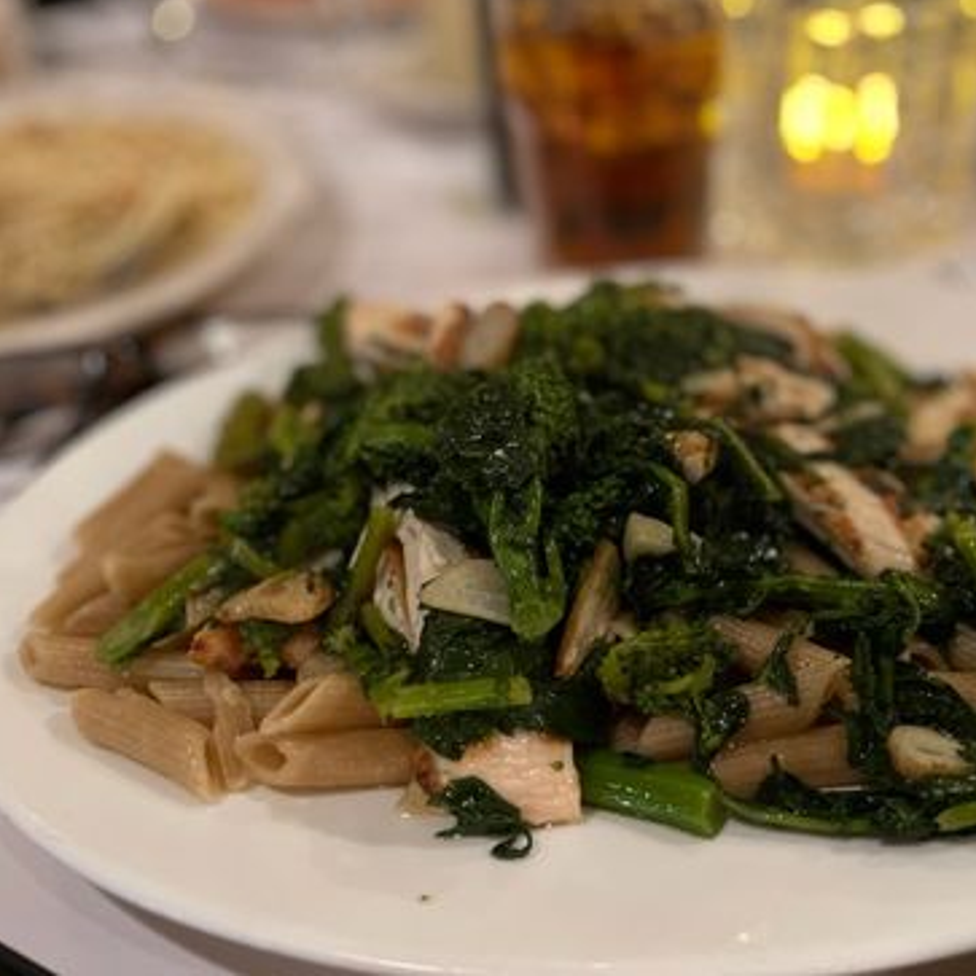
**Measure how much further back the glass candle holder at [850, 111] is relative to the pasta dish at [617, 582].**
My estimate is 28.2 centimetres.

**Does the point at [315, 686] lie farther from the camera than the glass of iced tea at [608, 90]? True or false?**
False

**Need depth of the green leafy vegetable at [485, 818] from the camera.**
Maybe 47.5 centimetres.

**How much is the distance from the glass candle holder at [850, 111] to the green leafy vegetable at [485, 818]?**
roughly 39.6 centimetres

